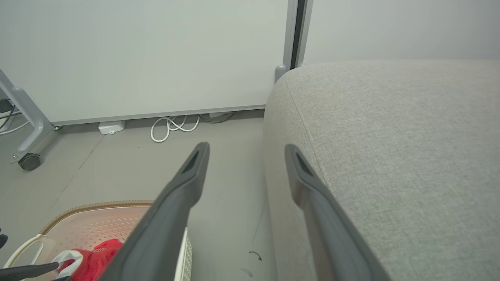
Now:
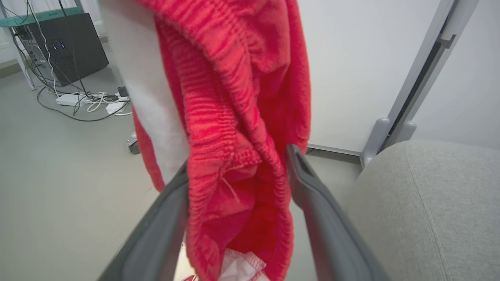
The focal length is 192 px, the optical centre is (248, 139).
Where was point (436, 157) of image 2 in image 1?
[308, 73]
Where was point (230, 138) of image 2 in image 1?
moved
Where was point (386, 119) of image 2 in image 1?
[283, 66]
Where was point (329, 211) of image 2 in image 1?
on the gripper
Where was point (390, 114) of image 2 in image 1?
[284, 61]
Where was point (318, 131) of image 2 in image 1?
[228, 93]
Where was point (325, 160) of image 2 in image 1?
[245, 120]
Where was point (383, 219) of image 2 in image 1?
[274, 138]
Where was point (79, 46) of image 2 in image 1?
out of view
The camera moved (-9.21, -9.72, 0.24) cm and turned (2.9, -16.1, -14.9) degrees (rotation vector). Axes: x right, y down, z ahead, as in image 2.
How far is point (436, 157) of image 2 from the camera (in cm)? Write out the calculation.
Match in image 1: (308, 73)
Lens distortion: too large to triangulate
Depth ≈ 32.5 cm
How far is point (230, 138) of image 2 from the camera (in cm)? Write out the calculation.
Match in image 1: it moved, so can't triangulate
Depth ≈ 7.5 cm
